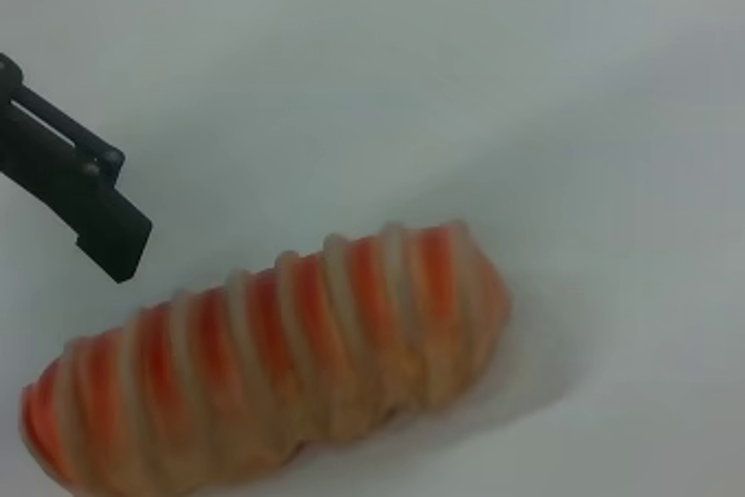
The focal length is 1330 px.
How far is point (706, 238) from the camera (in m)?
0.391
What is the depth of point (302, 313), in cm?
37.5
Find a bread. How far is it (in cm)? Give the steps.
Location: (271, 352)
Edges: (33, 453), (501, 281)
Apparent size = √((501 - 33)² + (453 - 281)²) = 499 px
Physical size ≈ 14.2 cm
Distance from the camera = focal length · physical size / apparent size = 1330 · 14.2 / 499 = 37.8 cm
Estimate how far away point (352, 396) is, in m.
0.373
